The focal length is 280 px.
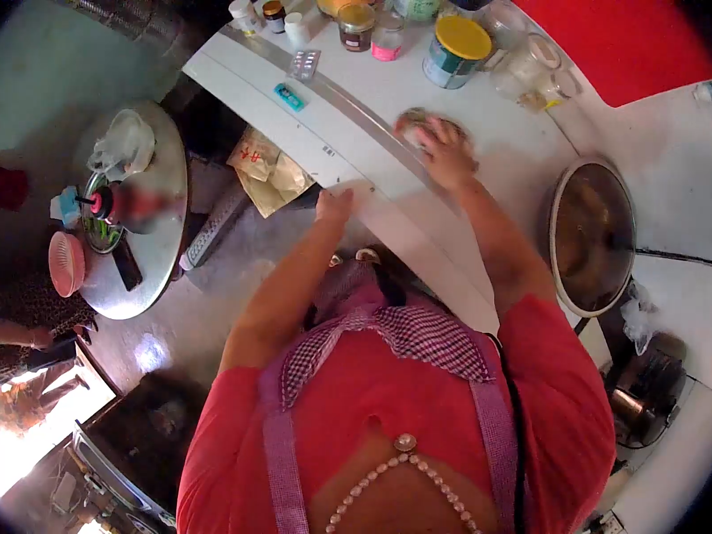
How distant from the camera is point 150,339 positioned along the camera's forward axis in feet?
3.975

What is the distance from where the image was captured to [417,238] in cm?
51.2

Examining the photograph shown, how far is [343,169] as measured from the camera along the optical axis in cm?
49.9

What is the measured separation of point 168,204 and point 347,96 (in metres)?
0.534

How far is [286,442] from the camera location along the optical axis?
6.72 inches

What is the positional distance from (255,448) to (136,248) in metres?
0.734

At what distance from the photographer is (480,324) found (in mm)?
506

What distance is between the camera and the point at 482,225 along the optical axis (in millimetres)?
394

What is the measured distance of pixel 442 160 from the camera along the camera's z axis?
1.482 ft

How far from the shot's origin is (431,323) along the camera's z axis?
24.2cm

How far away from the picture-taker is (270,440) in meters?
0.173

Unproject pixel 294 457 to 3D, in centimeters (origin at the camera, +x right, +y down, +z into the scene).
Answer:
(-4.3, 14.0, 16.2)

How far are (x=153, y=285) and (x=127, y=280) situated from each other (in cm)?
10.2

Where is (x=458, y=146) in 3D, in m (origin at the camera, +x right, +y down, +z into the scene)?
(0.191, -0.219, 0.443)

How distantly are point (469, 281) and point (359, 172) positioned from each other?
30.0 centimetres

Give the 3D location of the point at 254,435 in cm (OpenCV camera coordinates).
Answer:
(-7.9, 13.6, 17.9)
